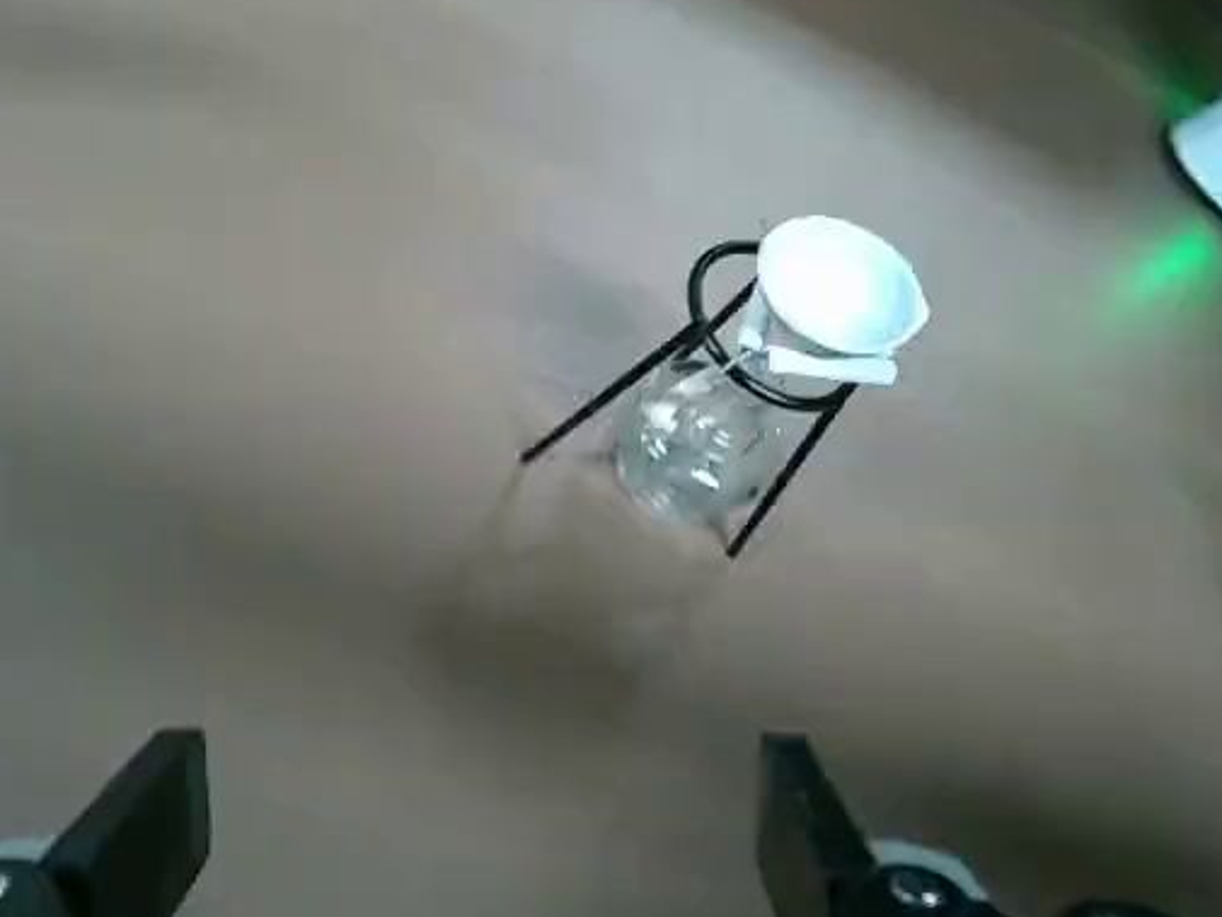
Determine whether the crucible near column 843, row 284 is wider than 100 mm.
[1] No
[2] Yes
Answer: [1] No
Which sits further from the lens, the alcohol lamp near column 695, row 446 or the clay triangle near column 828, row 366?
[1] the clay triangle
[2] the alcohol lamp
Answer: [2] the alcohol lamp
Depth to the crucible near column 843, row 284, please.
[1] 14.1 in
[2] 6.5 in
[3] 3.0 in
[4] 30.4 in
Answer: [1] 14.1 in
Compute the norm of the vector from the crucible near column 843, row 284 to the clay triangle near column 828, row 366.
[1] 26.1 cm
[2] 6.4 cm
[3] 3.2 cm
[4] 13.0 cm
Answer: [3] 3.2 cm
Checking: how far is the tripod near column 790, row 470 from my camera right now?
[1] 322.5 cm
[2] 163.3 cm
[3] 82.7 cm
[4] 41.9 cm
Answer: [4] 41.9 cm
